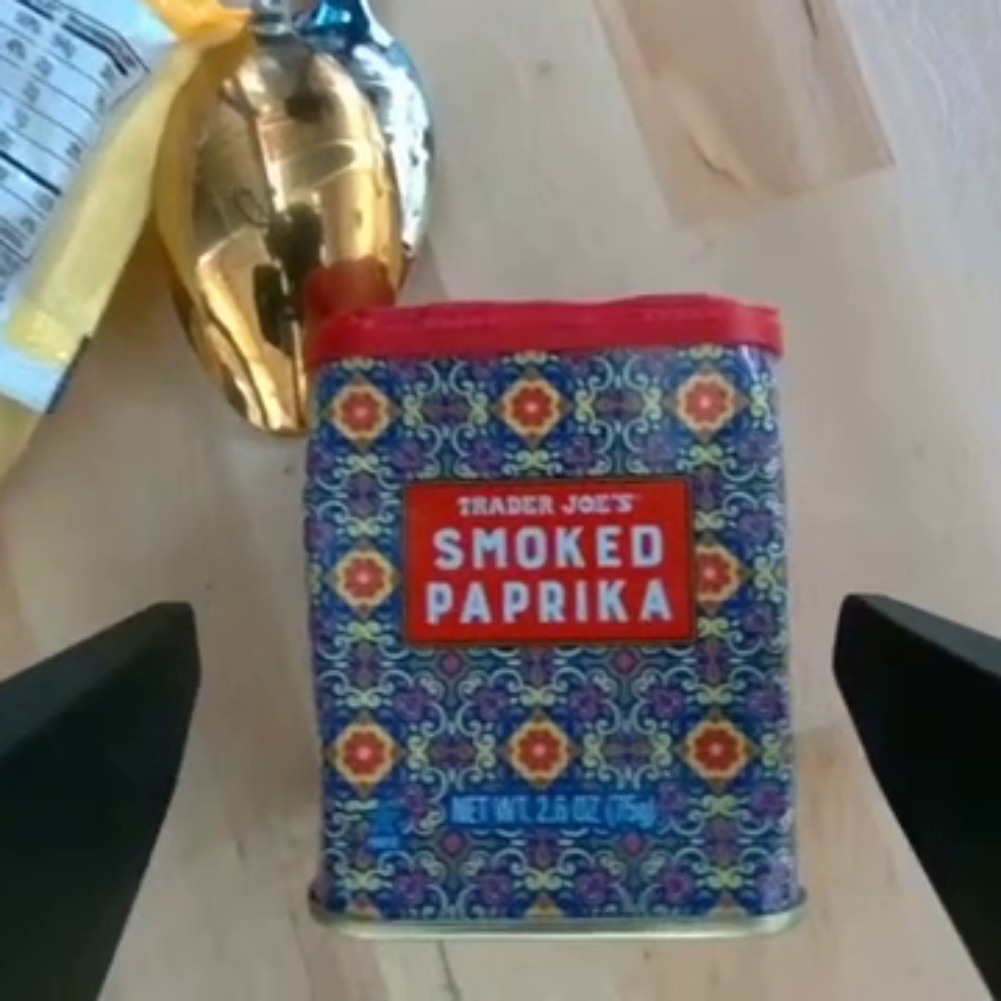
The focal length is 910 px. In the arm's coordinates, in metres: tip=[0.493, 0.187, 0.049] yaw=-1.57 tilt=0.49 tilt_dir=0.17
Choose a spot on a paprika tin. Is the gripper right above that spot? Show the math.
Paprika tin: at (540, 613)
Going straight down, the gripper lands at: (543, 647)
Gap right in the image ≈ -0.001 m
Gap up in the image ≈ 0.004 m
Image right, in the arm's axes = (cos(yaw), sin(yaw)) = (cos(-1.57), sin(-1.57)) = (0.001, -1.000)
Image up, in the arm's axes = (-sin(yaw), cos(yaw)) = (1.000, 0.001)
Move = gap right · image right + gap up · image up = -0.001 · (0.001, -1.000) + 0.004 · (1.000, 0.001) = (0.004, 0.001) m
Target = tip + move = (0.493, 0.187) + (0.004, 0.001) = (0.497, 0.188) m
Distance to move = √(0.004² + 0.001²) = 0.004 m
Lined up (within 0.02 m)? 0.004 < 0.02, so yes
